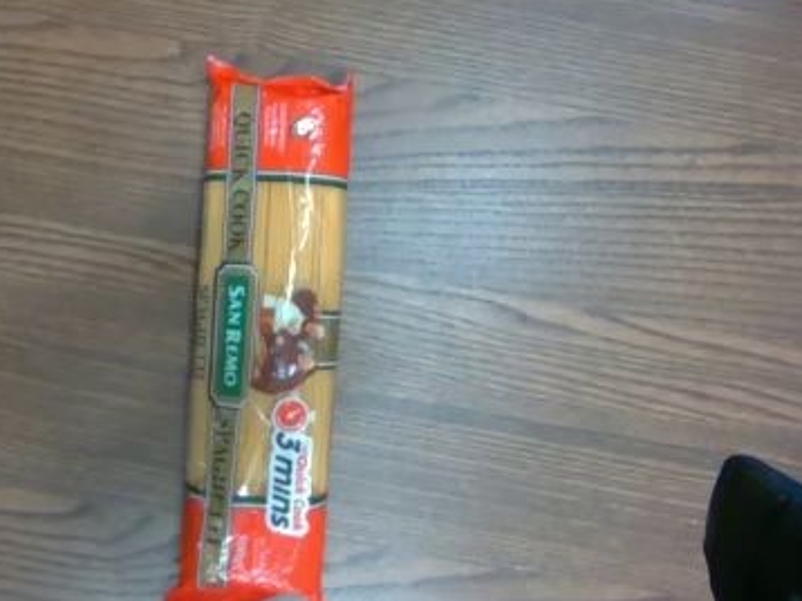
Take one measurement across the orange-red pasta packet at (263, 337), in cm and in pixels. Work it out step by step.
Real size ≈ 8.1 cm
Opposite edges: (195, 334), (336, 342)
Size in pixels = √((336 − 195)² + (342 − 334)²) = 141 px
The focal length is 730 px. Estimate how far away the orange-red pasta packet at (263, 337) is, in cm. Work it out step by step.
Distance = focal length × real size / size in pixels = 730 × 8.1 / 141 = 41.9 cm
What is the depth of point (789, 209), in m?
0.451
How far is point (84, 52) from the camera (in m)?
0.449
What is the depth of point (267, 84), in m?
0.431
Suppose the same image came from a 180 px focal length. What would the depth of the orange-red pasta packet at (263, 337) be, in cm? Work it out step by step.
Distance = focal length × real size / size in pixels = 180 × 8.1 / 141 = 10.3 cm
